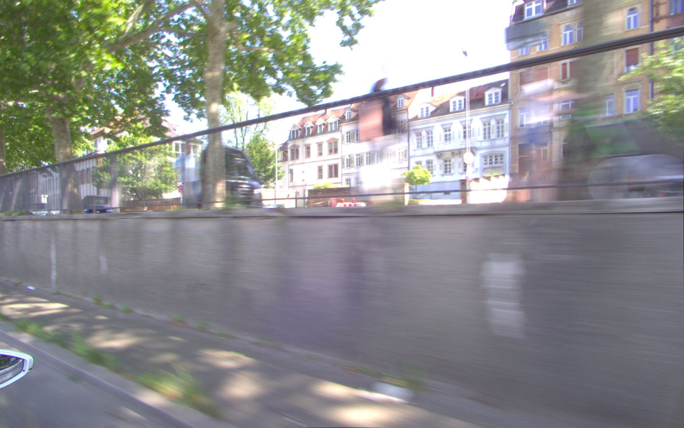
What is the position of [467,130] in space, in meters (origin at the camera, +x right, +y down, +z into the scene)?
(0.99, -0.69, 2.76)

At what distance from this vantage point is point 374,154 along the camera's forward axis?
3.93m

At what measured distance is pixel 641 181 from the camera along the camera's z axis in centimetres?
282

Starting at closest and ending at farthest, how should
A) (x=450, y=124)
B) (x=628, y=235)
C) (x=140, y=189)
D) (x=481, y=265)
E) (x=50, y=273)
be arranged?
(x=628, y=235)
(x=481, y=265)
(x=450, y=124)
(x=140, y=189)
(x=50, y=273)

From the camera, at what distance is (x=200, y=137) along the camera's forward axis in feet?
15.2

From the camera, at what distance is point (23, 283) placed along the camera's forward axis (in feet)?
24.5

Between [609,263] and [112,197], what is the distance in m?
6.60

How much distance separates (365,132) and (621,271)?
8.28 ft

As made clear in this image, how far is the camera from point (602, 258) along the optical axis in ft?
7.20

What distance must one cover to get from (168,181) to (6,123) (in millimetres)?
22640

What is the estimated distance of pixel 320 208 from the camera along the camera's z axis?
12.5 ft

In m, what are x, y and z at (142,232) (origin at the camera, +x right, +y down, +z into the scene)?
(-2.91, 0.16, 5.08)

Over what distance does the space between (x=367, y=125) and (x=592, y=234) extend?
199cm

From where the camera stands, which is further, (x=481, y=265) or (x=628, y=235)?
(x=481, y=265)

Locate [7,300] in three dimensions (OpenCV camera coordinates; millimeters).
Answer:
(-5885, 1344, 6149)

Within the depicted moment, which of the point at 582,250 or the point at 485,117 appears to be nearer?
the point at 582,250

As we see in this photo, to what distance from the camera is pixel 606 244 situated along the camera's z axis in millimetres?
2197

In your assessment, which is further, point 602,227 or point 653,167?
point 653,167

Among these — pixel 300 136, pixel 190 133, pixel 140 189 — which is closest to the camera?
pixel 300 136

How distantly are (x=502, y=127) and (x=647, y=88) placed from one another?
0.88 metres

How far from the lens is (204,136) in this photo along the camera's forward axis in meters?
4.52

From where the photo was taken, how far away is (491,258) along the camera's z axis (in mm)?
2552

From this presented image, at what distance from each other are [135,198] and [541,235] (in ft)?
18.2
